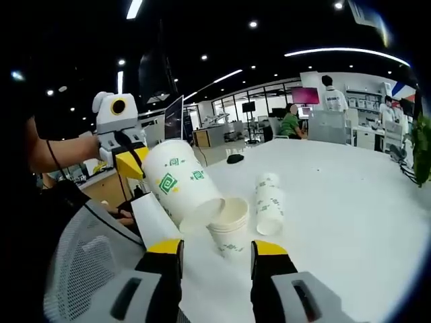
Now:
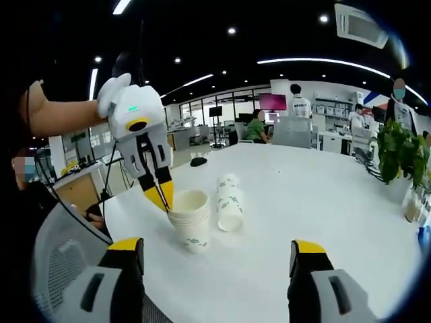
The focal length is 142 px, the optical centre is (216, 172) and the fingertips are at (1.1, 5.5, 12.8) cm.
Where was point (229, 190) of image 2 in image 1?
[269, 190]
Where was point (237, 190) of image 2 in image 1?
[277, 191]
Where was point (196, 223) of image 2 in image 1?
[233, 230]
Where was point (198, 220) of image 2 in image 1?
[237, 225]
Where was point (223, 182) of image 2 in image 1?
[263, 182]
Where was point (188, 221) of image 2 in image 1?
[225, 227]
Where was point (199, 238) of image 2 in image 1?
[236, 244]
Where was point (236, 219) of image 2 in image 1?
[276, 222]
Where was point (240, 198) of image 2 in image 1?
[281, 200]
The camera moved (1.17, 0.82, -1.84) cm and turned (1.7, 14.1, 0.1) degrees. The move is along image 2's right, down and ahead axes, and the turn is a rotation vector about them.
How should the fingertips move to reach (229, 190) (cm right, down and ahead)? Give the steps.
Same point in image 1: (269, 190)
Lens distortion: small
Without the rotation = (269, 190) rotated by (-1.7, -14.1, -0.1) degrees = (232, 193)
Shift in x = 232 − 229 = 3 px, too small to triangulate
Estimated depth ≈ 34.6 cm
Right of the camera ≈ 3.3 cm
Down from the camera ≈ 4.3 cm
Offset = (right, down, depth) − fingertips = (3.3, 4.3, 34.6) − (1.1, 5.5, 12.8) = (2.2, -1.2, 21.8) cm
Between the fingers? no
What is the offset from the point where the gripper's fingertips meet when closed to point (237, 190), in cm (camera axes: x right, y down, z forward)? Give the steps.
Same point in image 1: (277, 191)
Lens distortion: small
Without the rotation = (277, 191) rotated by (-1.7, -14.1, -0.1) degrees = (239, 194)
Shift in y = 194 − 190 = 4 px, too small to triangulate
Estimated depth ≈ 34.6 cm
Right of the camera = (x − centre x) × depth ÷ focal length = (237 − 216) × 34.6 ÷ 142 = 5.1 cm
Down from the camera = (y − centre y) × depth ÷ focal length = (190 − 172) × 34.6 ÷ 142 = 4.4 cm
Offset = (right, down, depth) − fingertips = (5.1, 4.4, 34.6) − (1.1, 5.5, 12.8) = (4.0, -1.1, 21.8) cm
Between the fingers? no
